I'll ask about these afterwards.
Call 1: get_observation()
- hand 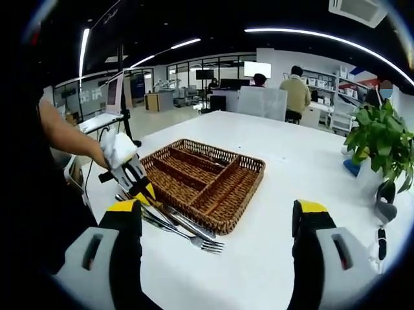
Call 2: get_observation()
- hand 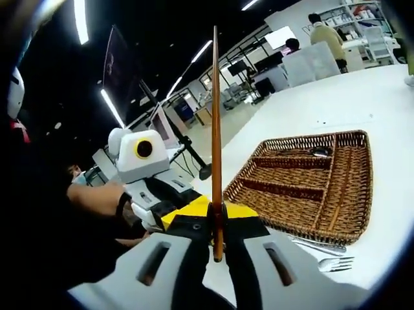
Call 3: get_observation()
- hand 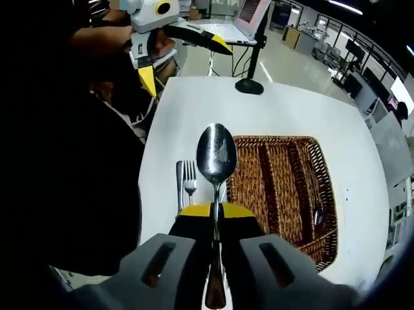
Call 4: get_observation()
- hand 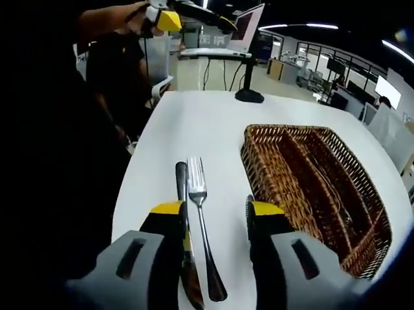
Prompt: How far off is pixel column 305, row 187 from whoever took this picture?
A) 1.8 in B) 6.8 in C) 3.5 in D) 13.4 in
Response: B

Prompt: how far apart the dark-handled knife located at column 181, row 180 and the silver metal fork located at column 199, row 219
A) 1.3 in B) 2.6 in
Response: B

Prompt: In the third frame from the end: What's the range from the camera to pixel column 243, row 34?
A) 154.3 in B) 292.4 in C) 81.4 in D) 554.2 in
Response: A

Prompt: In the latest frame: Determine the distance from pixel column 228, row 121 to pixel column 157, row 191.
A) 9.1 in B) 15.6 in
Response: A

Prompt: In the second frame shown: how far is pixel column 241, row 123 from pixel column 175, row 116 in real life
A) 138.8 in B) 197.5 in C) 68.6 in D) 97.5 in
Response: A

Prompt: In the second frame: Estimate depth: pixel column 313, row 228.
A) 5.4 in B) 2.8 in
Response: A

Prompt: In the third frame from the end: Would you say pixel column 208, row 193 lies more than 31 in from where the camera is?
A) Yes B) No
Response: B

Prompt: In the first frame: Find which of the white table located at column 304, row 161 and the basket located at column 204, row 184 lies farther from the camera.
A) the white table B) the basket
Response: A

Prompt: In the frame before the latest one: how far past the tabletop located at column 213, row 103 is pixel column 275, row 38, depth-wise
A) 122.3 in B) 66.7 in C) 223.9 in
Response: A

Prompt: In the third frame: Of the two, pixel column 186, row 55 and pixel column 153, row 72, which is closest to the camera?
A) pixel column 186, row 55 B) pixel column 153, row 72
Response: B

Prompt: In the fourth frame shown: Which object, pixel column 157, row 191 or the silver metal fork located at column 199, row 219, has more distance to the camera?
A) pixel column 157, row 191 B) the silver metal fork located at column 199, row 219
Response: A

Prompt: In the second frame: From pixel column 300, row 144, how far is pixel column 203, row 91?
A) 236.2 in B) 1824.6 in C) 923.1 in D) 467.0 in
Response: A

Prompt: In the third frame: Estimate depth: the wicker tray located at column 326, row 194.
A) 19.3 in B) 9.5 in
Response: B

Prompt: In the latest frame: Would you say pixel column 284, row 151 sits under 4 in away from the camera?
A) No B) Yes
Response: A

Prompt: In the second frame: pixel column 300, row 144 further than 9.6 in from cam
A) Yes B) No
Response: A

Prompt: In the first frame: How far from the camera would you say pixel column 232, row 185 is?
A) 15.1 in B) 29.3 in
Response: A

